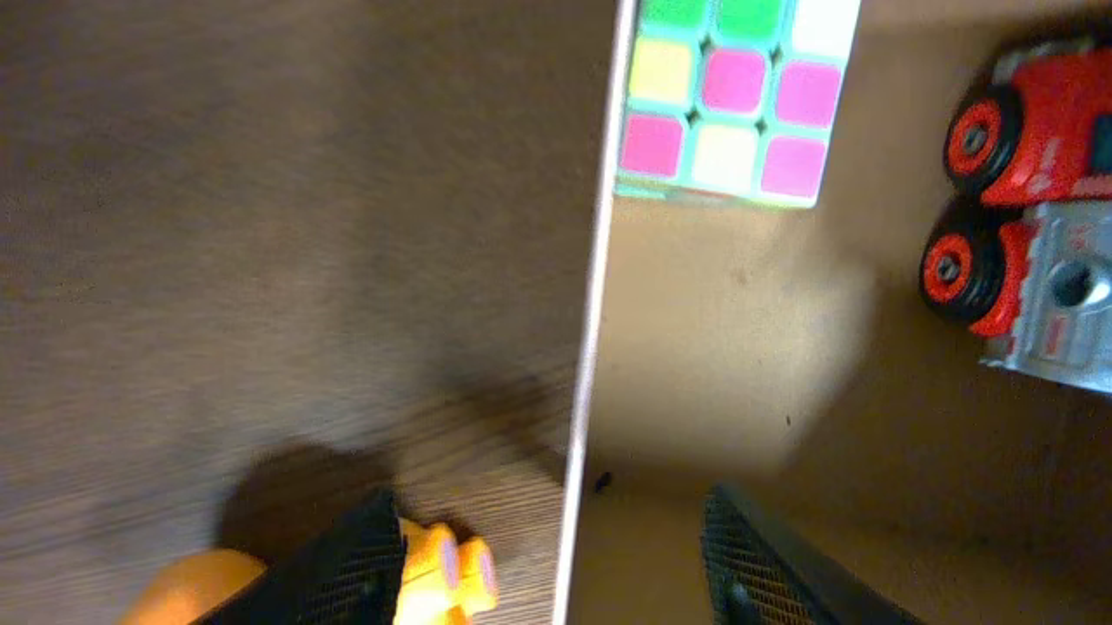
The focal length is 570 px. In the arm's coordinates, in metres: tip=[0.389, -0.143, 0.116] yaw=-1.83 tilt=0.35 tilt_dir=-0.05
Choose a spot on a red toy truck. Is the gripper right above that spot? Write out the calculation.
Red toy truck: pixel (1029, 138)
Where the gripper would land: (580, 362)
Offset right in the image ≈ 0.135 m
Offset up in the image ≈ 0.079 m
Image right, in the arm's axes = (cos(yaw), sin(yaw)) = (cos(-1.83), sin(-1.83)) = (-0.256, -0.967)
Image up, in the arm's axes = (-sin(yaw), cos(yaw)) = (0.967, -0.256)
Move = offset right × image right + offset up × image up = 0.135 × (-0.256, -0.967) + 0.079 × (0.967, -0.256) = (0.042, -0.151) m
Target = tip + move = (0.389, -0.143) + (0.042, -0.151) = (0.431, -0.294) m
Length of the move = √(0.042² + (-0.151)²) = 0.157 m
Lined up (within 0.02 m)? 0.157 ≥ 0.02, so no
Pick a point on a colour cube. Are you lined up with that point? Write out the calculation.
Colour cube: pixel (739, 61)
Where the gripper would land: (580, 362)
Offset right in the image ≈ 0.044 m
Offset up in the image ≈ 0.095 m
Image right, in the arm's axes = (cos(yaw), sin(yaw)) = (cos(-1.83), sin(-1.83)) = (-0.256, -0.967)
Image up, in the arm's axes = (-sin(yaw), cos(yaw)) = (0.967, -0.256)
Move = offset right × image right + offset up × image up = 0.044 × (-0.256, -0.967) + 0.095 × (0.967, -0.256) = (0.081, -0.067) m
Target = tip + move = (0.389, -0.143) + (0.081, -0.067) = (0.470, -0.210) m
Length of the move = √(0.081² + (-0.067)²) = 0.105 m
Lined up (within 0.02 m)? 0.105 ≥ 0.02, so no
